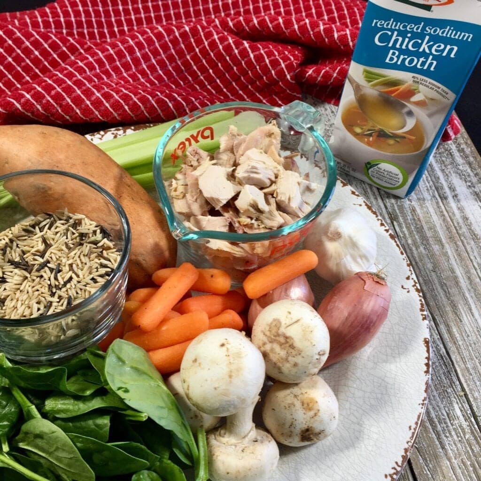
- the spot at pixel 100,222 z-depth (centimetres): 47.4
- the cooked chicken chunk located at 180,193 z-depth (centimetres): 47.9
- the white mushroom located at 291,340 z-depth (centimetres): 40.8
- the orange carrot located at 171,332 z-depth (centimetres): 44.8
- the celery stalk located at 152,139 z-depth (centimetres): 55.6
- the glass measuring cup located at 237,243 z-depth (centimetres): 45.7
